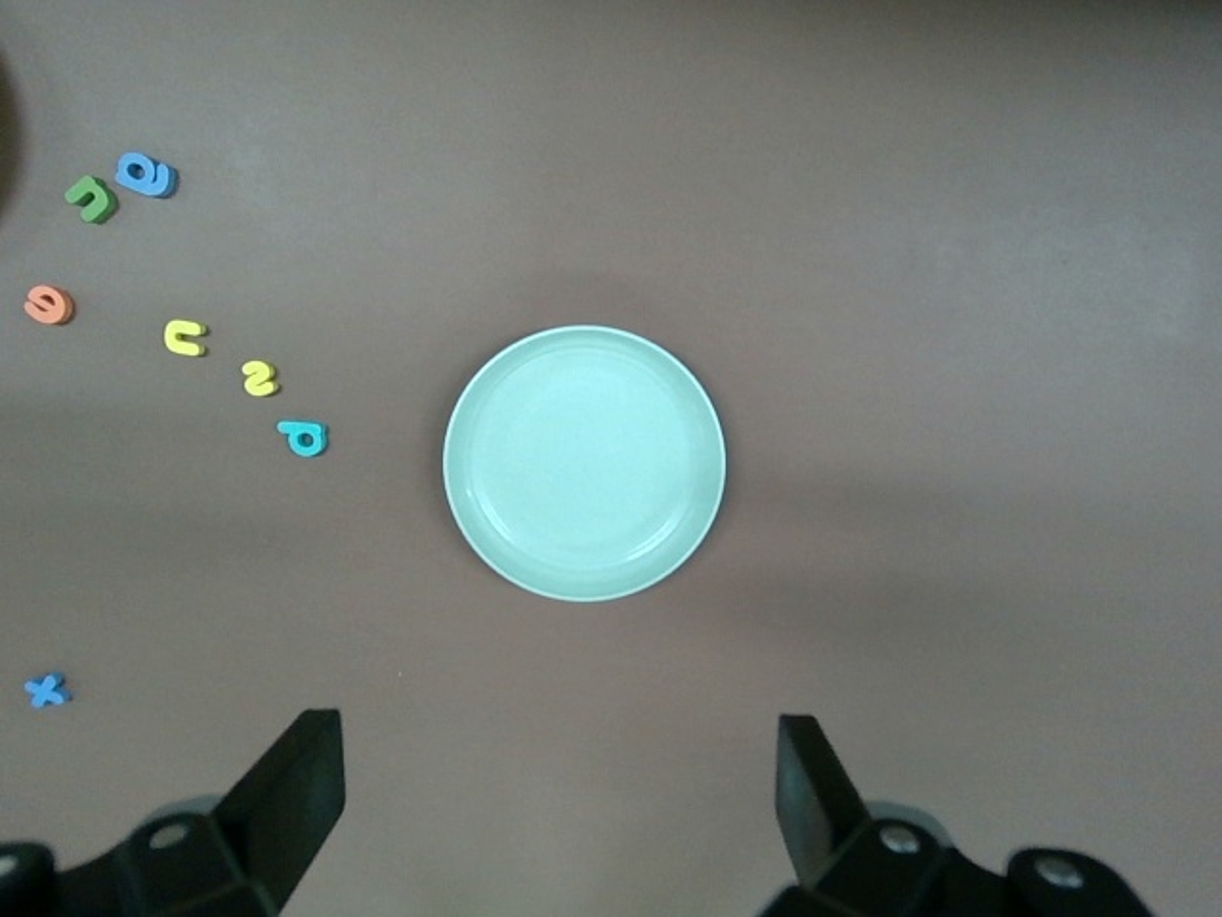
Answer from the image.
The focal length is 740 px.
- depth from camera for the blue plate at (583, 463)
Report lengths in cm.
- The blue plate at (583, 463) sits about 53.9 cm away.
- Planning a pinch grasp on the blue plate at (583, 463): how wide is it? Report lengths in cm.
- Approximately 19.8 cm.
